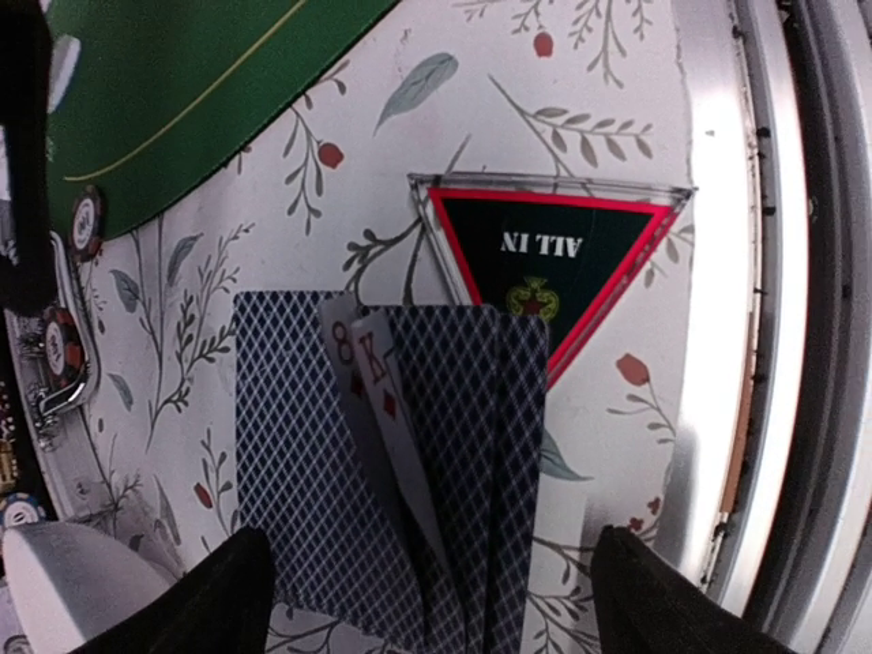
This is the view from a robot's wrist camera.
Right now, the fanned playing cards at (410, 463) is 2.8 cm from the gripper tips.
